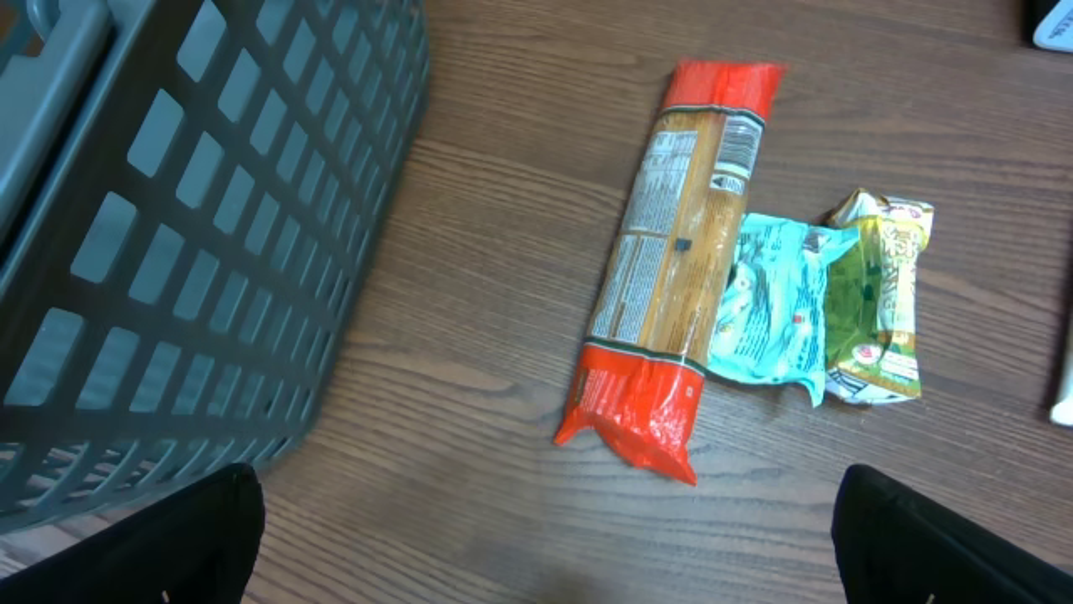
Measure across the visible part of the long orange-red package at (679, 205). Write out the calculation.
Physical span ≈ 28.2 cm
Endpoints: (625, 459), (711, 62)
Apparent span = √((711 - 625)² + (459 - 62)²) = 406 px
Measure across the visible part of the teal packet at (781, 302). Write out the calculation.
Physical span ≈ 10.9 cm
Endpoints: (763, 383), (799, 223)
Apparent span = √((799 - 763)² + (383 - 223)²) = 164 px
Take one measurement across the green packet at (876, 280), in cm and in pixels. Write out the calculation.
Physical span ≈ 13.1 cm
Endpoints: (868, 402), (882, 196)
Apparent span = √((882 - 868)² + (402 - 196)²) = 206 px
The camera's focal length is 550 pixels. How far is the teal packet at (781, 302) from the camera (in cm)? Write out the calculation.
Distance = focal length × physical span / apparent span = 550 × 10.9 / 164 = 36.6 cm
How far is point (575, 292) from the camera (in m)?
0.39
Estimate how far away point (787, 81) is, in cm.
43.0
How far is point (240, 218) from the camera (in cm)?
21.7
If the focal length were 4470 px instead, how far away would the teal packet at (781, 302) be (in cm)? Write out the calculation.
Distance = focal length × physical span / apparent span = 4470 × 10.9 / 164 = 297.1 cm
